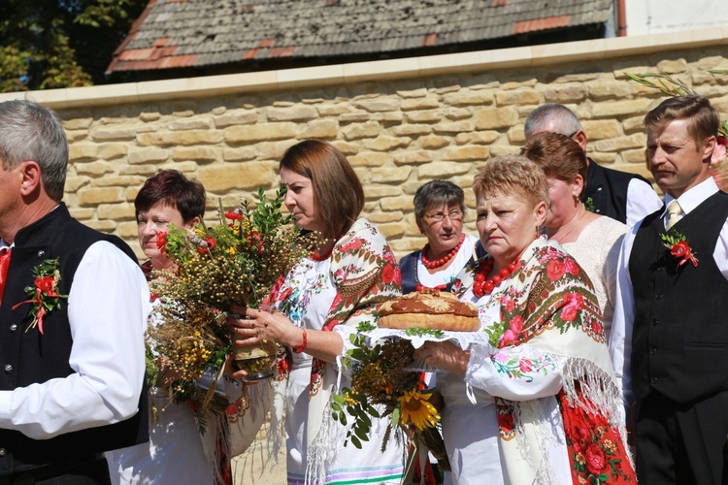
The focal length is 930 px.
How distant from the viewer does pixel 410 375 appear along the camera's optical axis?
3537mm

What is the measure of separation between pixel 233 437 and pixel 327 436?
0.59 m

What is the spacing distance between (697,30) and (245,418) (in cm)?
624

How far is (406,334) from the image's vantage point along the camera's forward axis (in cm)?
329

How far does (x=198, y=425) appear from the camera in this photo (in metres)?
4.12

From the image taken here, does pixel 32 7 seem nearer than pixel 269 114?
No

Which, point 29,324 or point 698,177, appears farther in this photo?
point 698,177

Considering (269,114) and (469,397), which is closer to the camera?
(469,397)

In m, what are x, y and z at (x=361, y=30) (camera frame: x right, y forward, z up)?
(-0.03, 12.45, 2.83)

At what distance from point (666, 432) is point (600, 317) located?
0.54m

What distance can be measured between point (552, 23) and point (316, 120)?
12.8 ft

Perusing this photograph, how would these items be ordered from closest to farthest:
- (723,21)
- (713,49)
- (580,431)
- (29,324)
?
(29,324) → (580,431) → (713,49) → (723,21)

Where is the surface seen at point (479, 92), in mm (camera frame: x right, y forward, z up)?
(1141, 9180, 1475)

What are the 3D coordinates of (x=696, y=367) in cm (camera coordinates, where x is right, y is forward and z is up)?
(125, 350, -47)

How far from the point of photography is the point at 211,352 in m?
3.72

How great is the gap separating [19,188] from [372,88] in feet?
22.0

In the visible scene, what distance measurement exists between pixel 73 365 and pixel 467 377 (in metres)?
1.36

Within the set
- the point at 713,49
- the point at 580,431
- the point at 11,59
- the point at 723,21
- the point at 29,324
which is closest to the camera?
the point at 29,324

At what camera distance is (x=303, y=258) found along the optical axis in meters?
3.94

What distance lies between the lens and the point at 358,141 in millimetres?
9422

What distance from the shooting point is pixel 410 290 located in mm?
6703

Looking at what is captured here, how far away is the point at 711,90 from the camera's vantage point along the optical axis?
8547mm

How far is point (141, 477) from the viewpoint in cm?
409
